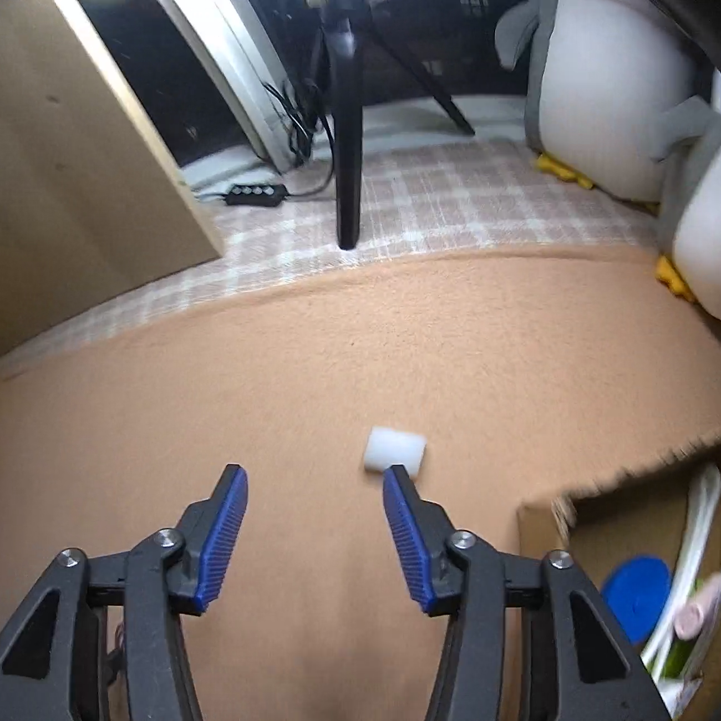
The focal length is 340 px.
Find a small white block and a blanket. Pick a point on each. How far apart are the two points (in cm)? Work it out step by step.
Small white block: at (394, 450), depth: about 16.5 cm
Blanket: at (256, 377), depth: about 22.1 cm
Difference in the image plane: about 8.6 cm
Depth difference = 22.1 - 16.5 = 5.6 cm
Distance = sqrt(difference in the image plane^2 + depth difference^2) = sqrt(8.6^2 + 5.6^2) = 10.3 cm
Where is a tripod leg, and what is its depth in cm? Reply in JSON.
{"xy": [347, 155], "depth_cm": 18.9}
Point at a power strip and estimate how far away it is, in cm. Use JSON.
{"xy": [256, 194], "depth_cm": 28.2}
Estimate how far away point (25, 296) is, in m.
0.306
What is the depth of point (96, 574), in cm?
6.2
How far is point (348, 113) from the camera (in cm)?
16.8
